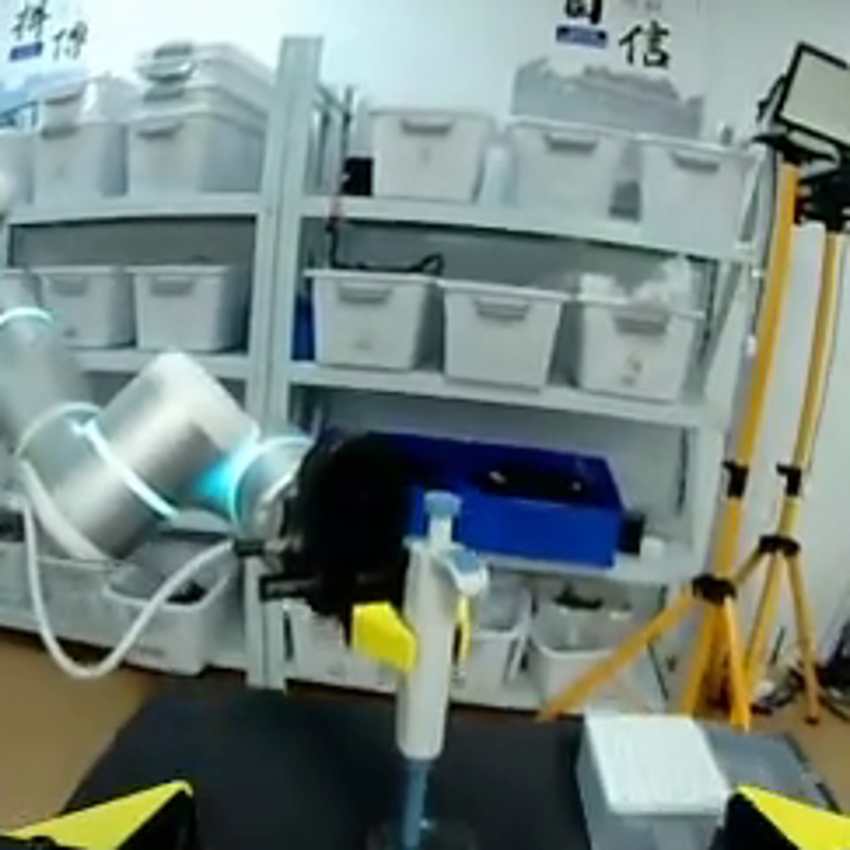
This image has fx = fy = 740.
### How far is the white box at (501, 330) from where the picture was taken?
around 1.63 m

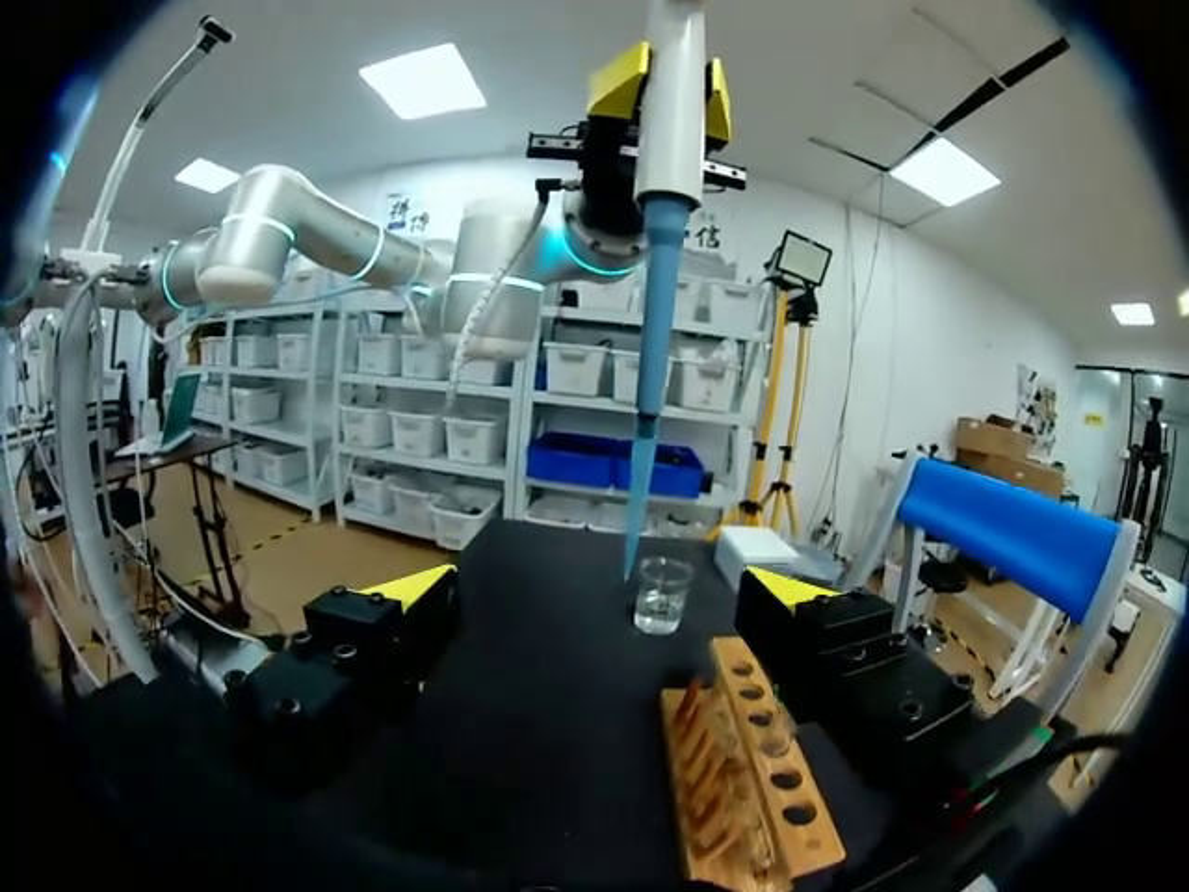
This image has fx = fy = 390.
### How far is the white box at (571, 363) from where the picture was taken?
around 1.79 m

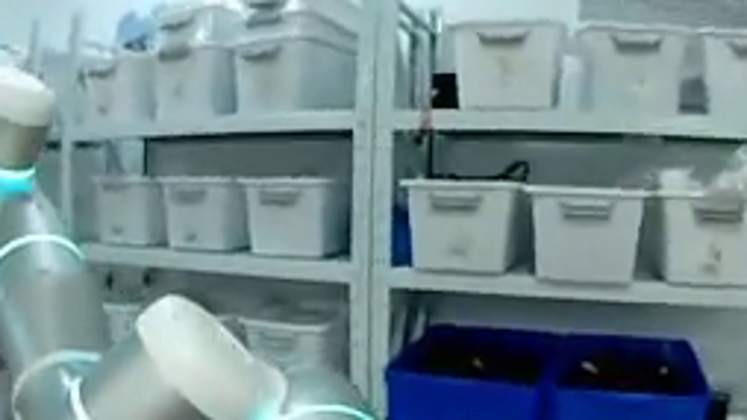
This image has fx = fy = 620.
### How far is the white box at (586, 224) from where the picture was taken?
around 1.43 m

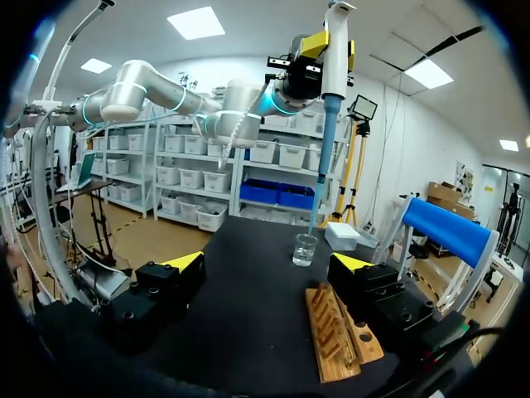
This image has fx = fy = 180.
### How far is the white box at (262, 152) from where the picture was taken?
around 1.81 m

